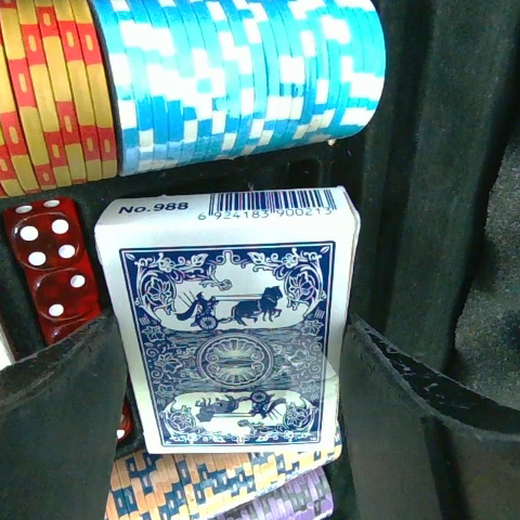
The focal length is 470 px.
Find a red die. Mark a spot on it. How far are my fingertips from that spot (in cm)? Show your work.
Where the fingertips would meet: pixel (238, 318), depth ≈ 14.9 cm
Red die: pixel (43, 222), depth ≈ 12.0 cm
Ahead = object depth - fingertip depth = 12.0 - 14.9 = -2.9 cm
Right of the fingertips ≈ -4.9 cm
Down from the fingertips ≈ -2.8 cm
Distance = √(ahead² + right² + down²) = √((-2.9)² + (-4.9)² + (-2.8)²) = 6.3 cm
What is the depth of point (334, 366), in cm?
14.0
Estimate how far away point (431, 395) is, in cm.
8.2
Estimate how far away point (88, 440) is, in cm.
10.2
